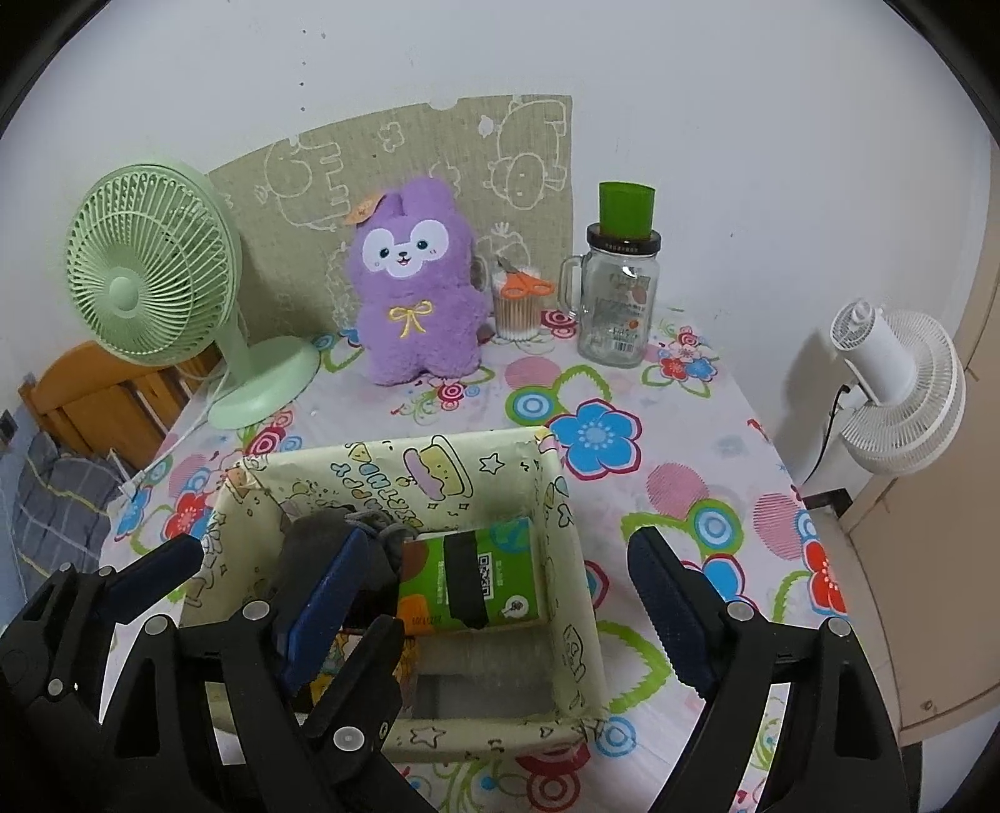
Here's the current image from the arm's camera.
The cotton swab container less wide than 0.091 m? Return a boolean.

True

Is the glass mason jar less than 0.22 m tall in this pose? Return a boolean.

True

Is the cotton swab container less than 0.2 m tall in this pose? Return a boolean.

True

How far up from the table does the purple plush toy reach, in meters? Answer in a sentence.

It stands 0.173 m high.

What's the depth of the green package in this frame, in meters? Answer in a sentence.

I'd say 0.170 m.

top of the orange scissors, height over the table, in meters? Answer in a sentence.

Its top is 0.082 m up.

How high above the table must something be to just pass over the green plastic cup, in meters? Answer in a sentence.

It reaches 0.186 m.

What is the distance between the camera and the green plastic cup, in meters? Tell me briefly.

0.286 m.

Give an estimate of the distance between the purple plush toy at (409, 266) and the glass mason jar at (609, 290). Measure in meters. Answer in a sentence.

That's roughly 0.195 m.

